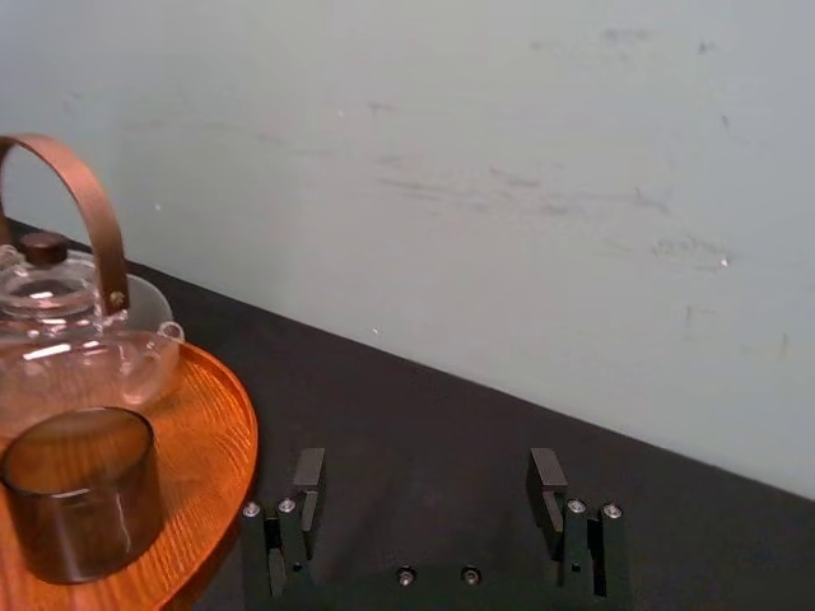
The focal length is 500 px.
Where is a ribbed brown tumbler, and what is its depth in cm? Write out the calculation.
Position in the image: (80, 476)
Endpoints: (66, 412), (106, 574)
Span in pixels = sqrt((106 - 66)^2 + (574 - 412)^2) = 167 px
Real span: about 8.8 cm
Distance = focal length * real span / span in pixels = 500 * 8.8 / 167 = 26.3 cm
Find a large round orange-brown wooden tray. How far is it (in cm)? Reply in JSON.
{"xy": [205, 423], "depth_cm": 36.3}
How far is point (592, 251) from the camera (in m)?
0.374
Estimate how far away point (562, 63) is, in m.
0.340
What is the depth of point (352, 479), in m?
0.332
